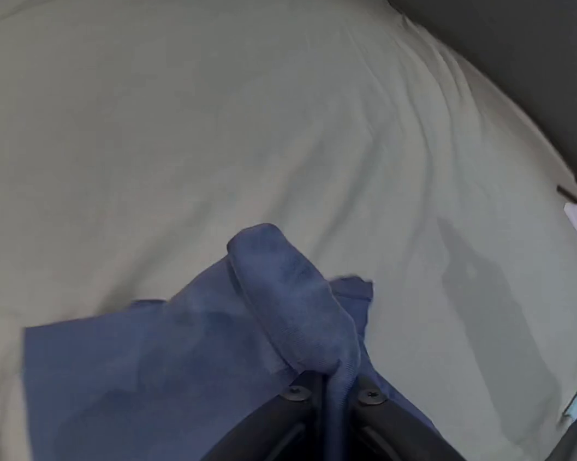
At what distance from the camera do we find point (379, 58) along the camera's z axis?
0.574 meters

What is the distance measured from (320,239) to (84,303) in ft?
0.684

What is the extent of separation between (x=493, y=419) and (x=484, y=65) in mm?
939

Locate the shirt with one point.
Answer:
(270, 316)

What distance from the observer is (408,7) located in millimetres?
947

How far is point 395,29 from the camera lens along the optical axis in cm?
76.1

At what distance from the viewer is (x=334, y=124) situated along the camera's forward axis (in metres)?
0.390

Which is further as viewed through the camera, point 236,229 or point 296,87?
point 296,87

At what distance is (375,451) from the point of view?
6.4 cm

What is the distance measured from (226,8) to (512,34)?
2.493 feet

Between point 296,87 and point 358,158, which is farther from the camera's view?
point 296,87

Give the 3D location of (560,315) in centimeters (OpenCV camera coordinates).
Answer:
(35.0, 11.2, 28.8)

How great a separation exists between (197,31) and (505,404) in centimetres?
70.2

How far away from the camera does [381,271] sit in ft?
0.914

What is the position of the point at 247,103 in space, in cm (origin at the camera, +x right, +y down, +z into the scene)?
(-5.6, -16.2, 37.9)

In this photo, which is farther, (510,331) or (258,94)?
(258,94)

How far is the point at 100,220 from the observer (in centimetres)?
24.8

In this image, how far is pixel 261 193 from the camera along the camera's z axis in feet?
0.980
